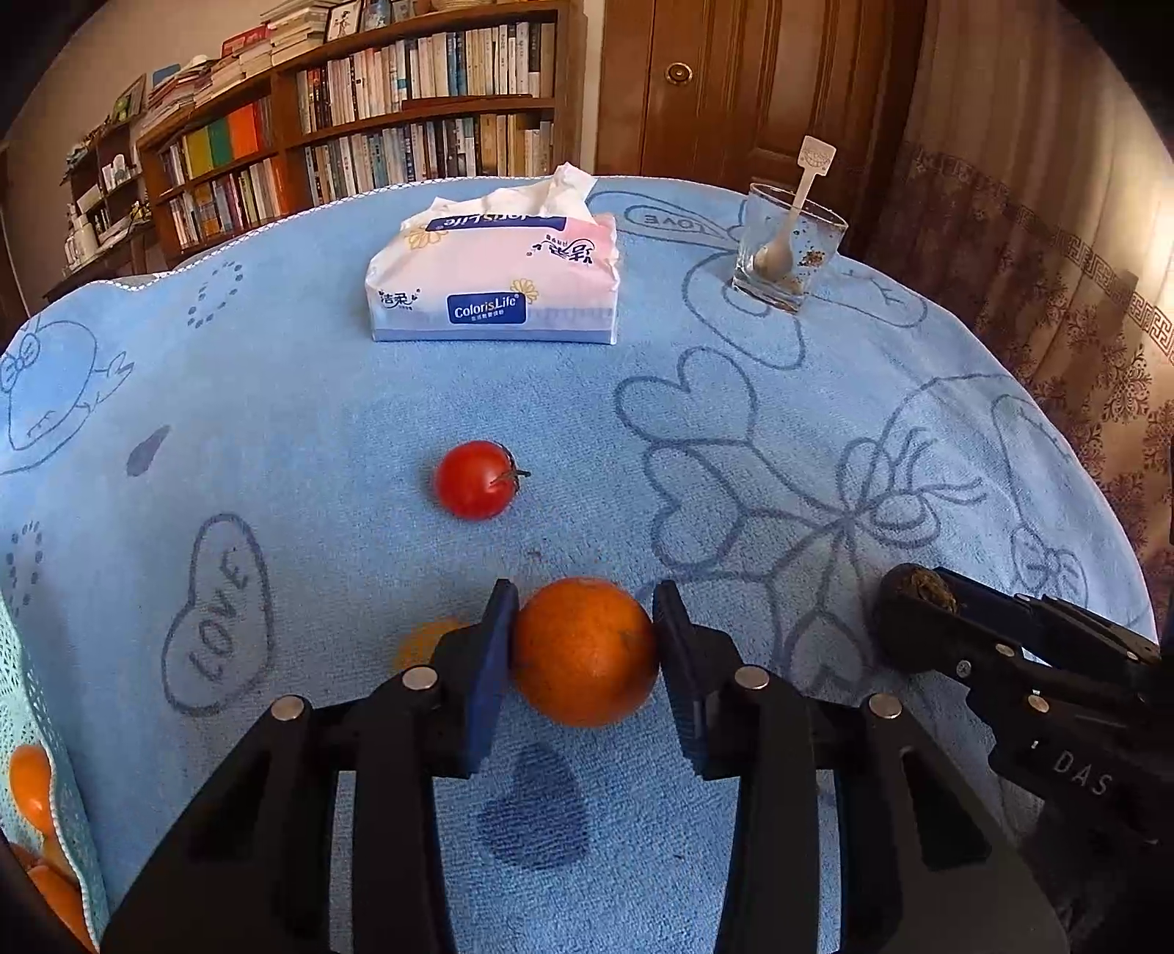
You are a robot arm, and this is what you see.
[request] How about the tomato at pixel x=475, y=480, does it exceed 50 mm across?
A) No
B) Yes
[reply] A
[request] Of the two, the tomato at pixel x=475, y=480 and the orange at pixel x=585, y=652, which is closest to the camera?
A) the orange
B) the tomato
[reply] A
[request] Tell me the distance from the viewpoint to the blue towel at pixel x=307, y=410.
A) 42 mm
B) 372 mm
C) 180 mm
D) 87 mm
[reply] C
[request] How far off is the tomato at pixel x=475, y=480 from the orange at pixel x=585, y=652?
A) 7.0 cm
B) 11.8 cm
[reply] A
